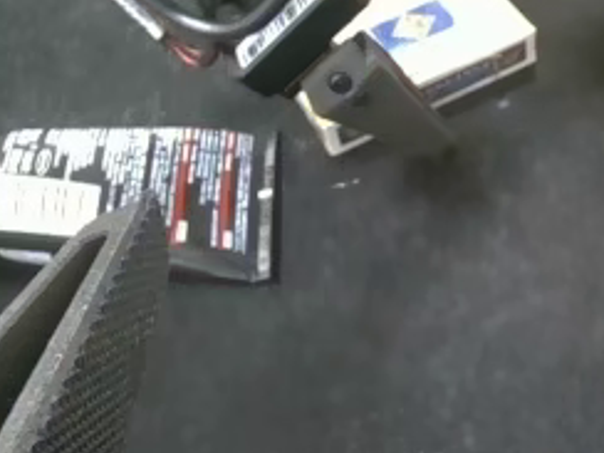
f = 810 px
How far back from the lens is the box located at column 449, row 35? 0.329 m
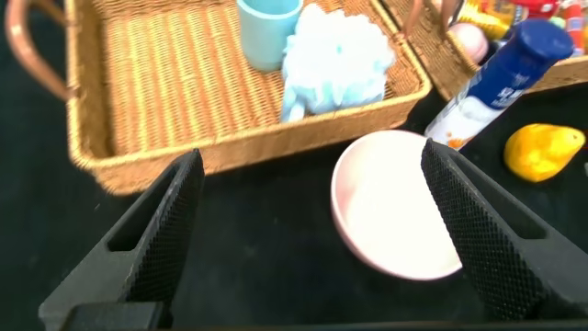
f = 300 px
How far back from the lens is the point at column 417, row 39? 0.472 m
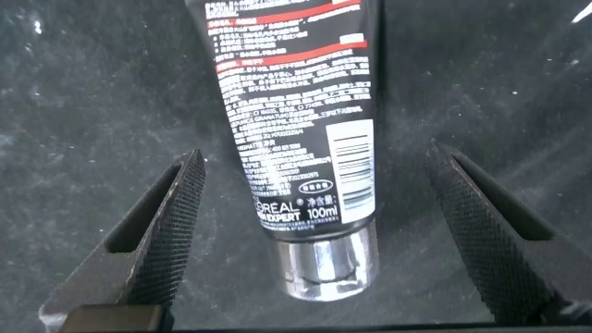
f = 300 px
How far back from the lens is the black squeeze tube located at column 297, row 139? 0.108 m
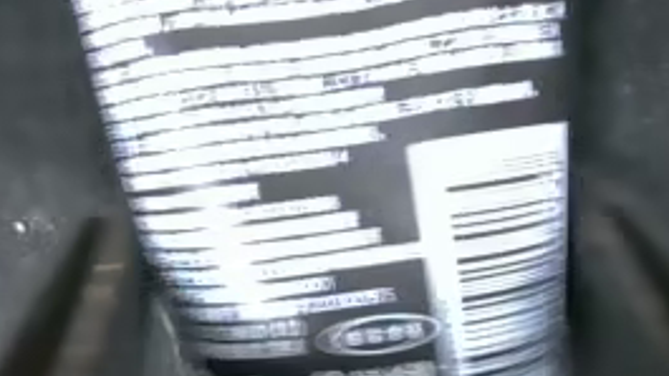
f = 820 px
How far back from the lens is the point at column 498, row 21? 0.088 m
